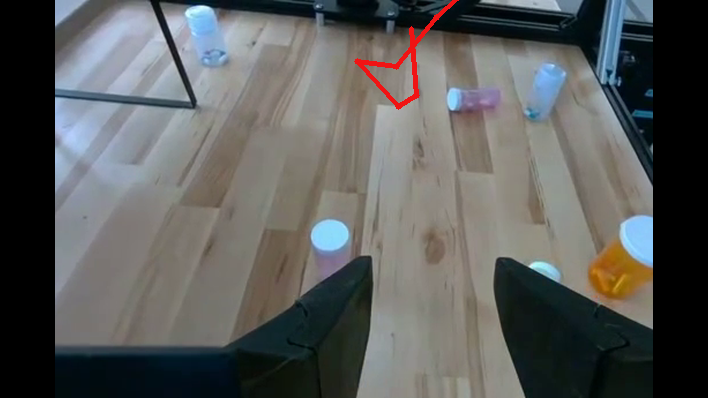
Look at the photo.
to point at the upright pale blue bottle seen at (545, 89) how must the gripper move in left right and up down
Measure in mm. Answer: 150 mm right, then 40 mm up
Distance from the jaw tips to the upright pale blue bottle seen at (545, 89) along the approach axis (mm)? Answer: 359 mm
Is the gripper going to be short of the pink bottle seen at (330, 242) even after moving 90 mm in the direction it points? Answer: yep
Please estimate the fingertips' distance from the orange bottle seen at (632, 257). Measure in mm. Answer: 232 mm
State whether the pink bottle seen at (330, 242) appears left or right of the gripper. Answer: left
